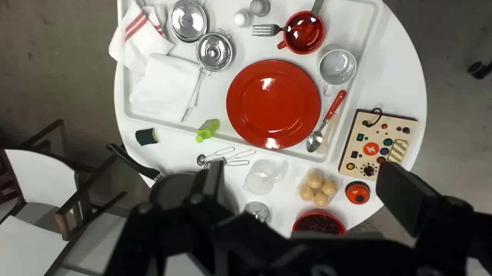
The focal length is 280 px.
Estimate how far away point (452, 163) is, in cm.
147.9
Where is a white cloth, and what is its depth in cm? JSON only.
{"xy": [161, 96], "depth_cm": 80.4}
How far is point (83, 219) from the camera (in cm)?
150.7
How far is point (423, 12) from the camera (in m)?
1.208
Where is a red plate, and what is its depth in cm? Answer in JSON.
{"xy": [274, 104], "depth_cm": 77.5}
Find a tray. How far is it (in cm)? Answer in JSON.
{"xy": [352, 16], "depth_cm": 64.6}
